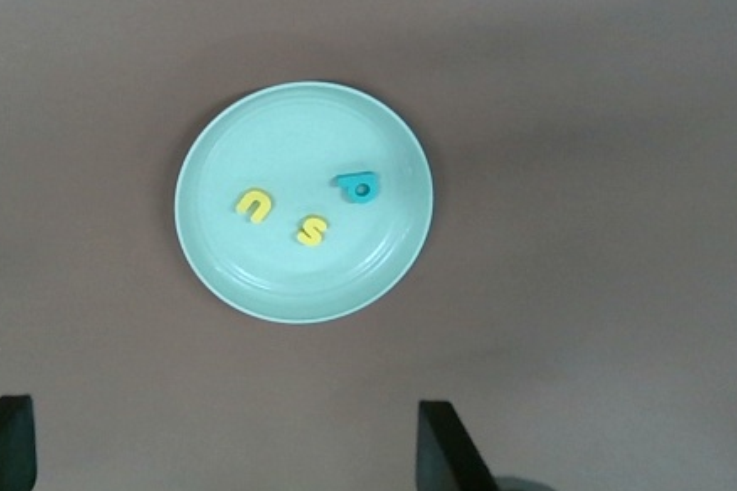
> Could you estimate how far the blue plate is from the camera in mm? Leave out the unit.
502
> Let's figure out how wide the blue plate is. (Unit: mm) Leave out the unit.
196
